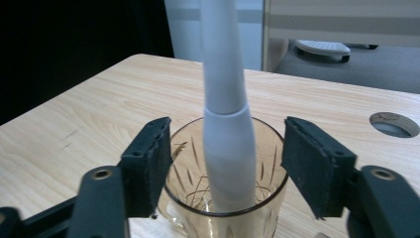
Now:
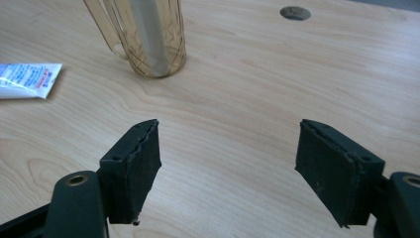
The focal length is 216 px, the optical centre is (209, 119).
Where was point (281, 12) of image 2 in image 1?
[370, 120]
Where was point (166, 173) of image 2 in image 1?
out of view
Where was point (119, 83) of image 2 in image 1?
out of view
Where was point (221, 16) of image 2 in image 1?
hidden
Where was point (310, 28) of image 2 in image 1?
out of view
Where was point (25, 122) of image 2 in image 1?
out of view
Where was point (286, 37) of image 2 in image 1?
[406, 171]
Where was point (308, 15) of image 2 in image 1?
[415, 127]
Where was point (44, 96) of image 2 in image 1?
out of view
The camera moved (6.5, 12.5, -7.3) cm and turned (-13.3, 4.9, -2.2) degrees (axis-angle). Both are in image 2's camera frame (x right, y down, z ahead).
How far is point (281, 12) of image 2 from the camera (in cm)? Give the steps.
In image 1: (370, 120)
Lens distortion: small
With the camera's turn undone = (370, 120) rotated by (13.3, -4.9, 2.2) degrees = (347, 76)
Disparity in x = 347 - 281 = 66 px
Pixels from centre = 347 - 209 = 138 px
Depth = (focal length × move right - pixels from centre × move ahead) / disparity = (216 × 6.5 - 138 × (-7.3)) / 66 = (1404 - (-1007.4)) / 66 = 2411.4 / 66 = 36.5 cm
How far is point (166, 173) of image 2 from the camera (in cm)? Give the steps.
In image 1: out of view, so can't triangulate
Depth ≈ 18.7 cm
